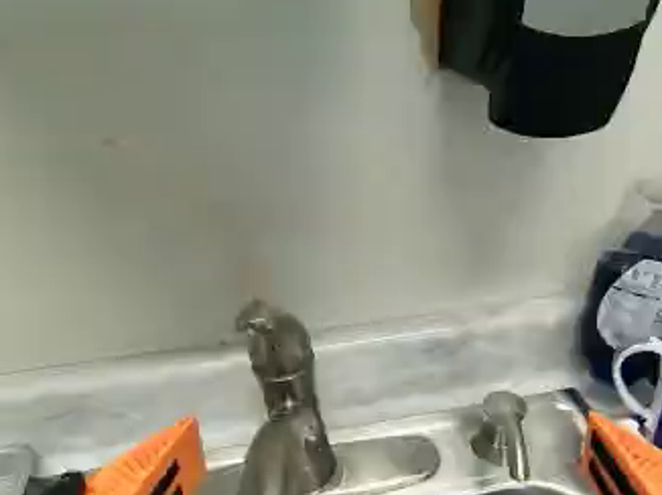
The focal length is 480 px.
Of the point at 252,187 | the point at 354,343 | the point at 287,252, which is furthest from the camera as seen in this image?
the point at 354,343

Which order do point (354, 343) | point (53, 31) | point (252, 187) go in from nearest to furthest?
1. point (53, 31)
2. point (252, 187)
3. point (354, 343)

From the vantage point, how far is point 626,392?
0.43m

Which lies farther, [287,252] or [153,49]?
[287,252]

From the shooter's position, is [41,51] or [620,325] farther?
[620,325]

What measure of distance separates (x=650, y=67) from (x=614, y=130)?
0.05 m

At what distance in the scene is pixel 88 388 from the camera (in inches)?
18.54

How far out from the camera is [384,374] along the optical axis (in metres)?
0.51

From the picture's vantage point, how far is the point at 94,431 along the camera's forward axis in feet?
1.61

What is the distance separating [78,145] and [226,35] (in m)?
0.13

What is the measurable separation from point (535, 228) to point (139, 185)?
0.35 meters

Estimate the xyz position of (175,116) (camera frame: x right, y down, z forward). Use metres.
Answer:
(-0.110, -0.092, 0.382)

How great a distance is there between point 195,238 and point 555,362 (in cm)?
40.6

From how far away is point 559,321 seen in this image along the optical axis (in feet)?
1.64

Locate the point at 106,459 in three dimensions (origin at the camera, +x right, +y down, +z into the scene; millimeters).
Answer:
(-226, 216, 495)

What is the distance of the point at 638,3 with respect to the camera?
0.28m

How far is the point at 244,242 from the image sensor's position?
0.44m

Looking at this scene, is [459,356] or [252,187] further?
[459,356]

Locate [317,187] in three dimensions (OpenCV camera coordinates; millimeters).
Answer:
(-9, -48, 421)

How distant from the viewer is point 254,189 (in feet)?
1.37

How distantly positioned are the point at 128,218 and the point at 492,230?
0.32 metres

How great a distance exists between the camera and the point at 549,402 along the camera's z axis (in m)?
0.50

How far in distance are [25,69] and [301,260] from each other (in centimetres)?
23.4
